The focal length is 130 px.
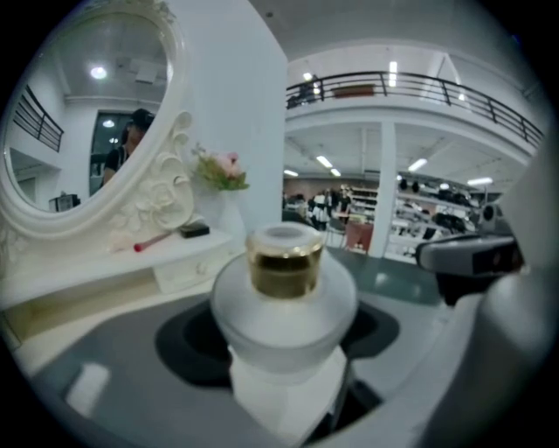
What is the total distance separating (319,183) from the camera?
15.306 ft

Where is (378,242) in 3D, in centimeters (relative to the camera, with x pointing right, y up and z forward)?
(166.4, -31.6, 192.3)

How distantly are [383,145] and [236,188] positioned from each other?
245.1 cm

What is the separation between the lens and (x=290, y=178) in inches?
189.62

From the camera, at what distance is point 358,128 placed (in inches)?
80.44

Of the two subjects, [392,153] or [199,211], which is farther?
[392,153]

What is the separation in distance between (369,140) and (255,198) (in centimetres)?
348.8

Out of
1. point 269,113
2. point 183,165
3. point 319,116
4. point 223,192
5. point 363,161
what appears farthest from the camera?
point 363,161

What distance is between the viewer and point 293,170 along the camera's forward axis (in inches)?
183.85

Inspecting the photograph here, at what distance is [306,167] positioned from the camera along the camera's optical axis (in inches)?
175.73

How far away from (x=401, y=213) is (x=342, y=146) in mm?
2431

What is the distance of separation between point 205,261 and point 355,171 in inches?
210.74

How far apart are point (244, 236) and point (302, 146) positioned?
4.078 metres

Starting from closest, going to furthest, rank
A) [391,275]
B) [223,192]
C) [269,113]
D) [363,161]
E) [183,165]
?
[183,165]
[223,192]
[269,113]
[391,275]
[363,161]

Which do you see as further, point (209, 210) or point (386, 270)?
point (386, 270)

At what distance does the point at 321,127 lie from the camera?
2.235 m

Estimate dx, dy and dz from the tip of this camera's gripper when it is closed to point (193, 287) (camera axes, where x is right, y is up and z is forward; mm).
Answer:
(-193, -81, 125)

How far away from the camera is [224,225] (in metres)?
0.384

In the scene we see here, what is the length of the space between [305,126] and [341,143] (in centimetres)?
127.9

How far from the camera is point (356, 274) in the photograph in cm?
160.9

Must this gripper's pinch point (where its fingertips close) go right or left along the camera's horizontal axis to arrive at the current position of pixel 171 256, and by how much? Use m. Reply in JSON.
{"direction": "left", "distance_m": 0.203}

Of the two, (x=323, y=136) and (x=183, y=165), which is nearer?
(x=183, y=165)

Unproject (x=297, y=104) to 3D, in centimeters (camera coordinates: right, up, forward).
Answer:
(40.0, 282.2, 246.4)

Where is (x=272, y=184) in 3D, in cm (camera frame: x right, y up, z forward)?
(-4.5, 21.7, 69.5)

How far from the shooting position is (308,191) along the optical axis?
15.564 feet

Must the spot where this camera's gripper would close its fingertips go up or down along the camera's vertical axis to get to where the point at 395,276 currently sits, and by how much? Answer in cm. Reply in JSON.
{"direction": "down", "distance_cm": 66.3}

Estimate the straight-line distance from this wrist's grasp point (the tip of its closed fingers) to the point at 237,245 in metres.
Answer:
0.338
